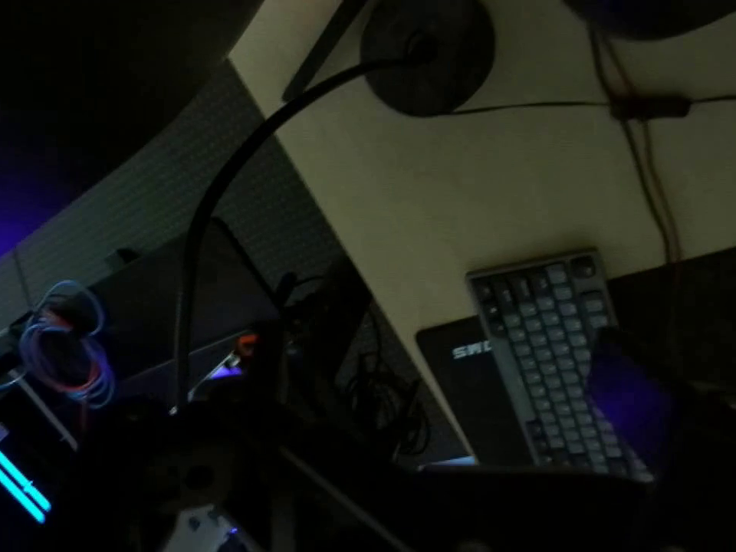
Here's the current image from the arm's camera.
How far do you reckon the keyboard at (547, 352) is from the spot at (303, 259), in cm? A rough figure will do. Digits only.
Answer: 104
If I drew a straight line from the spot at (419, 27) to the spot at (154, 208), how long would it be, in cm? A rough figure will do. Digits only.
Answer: 132
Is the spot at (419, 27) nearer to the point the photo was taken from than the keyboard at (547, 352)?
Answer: yes
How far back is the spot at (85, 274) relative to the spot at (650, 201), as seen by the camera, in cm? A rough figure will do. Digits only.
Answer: 128
